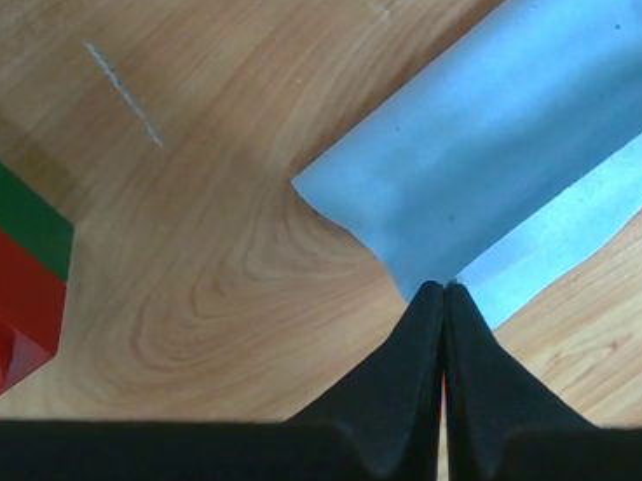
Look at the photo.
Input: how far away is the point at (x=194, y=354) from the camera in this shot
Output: I'd estimate 17 centimetres.
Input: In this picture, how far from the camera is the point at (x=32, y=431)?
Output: 4 centimetres from the camera.
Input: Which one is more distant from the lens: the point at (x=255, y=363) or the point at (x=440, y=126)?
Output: Farther: the point at (x=255, y=363)
